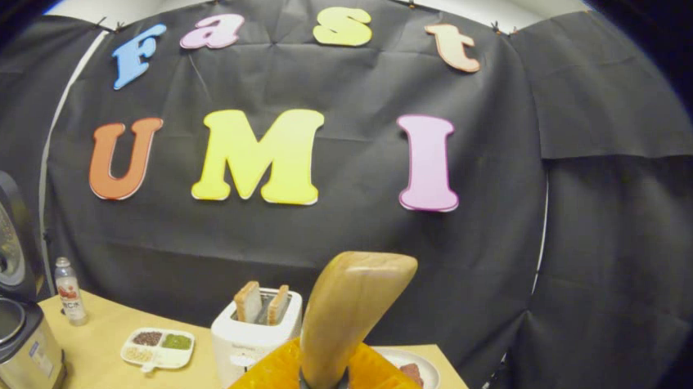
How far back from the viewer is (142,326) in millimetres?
416

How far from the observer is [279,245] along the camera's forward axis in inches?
25.48

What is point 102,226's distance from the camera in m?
0.541

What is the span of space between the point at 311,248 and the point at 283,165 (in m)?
0.260

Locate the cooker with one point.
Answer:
(11, 347)

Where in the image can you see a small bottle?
[69, 291]

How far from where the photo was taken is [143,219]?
590 mm

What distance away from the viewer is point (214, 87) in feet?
2.226

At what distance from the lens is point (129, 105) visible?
0.593 m

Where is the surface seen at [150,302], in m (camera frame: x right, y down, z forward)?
(-0.591, 0.351, 0.568)

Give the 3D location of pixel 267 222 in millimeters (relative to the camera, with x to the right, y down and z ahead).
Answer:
(-204, 80, 652)

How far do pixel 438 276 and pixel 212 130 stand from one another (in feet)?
2.600

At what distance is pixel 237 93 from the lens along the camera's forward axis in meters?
0.689

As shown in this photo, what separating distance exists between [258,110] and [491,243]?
80.4cm

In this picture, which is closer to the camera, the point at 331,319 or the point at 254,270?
the point at 331,319

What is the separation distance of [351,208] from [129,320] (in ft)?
2.249

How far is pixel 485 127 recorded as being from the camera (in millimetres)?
741

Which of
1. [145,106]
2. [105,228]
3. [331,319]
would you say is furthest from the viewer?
[145,106]
